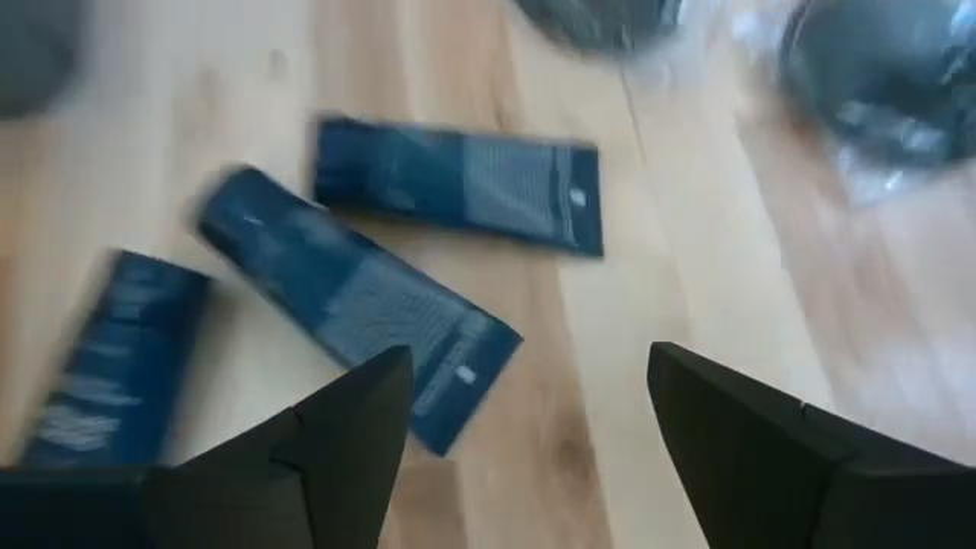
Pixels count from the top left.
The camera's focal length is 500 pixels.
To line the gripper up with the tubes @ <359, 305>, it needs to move 2.1 in to the left.
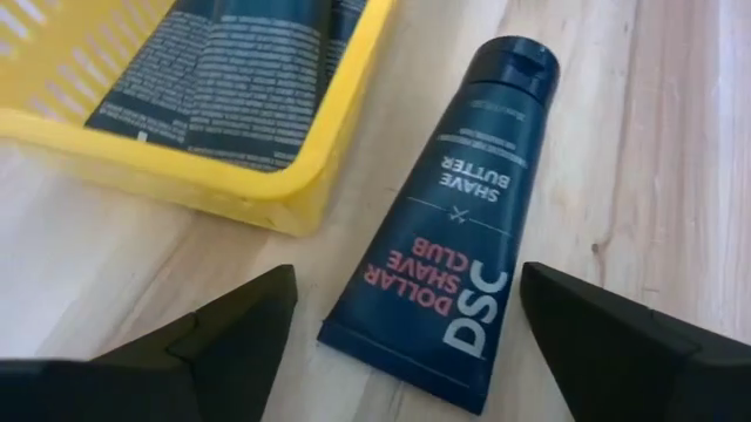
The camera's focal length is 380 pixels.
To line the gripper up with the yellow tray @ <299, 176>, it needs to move 1.1 in to the left.
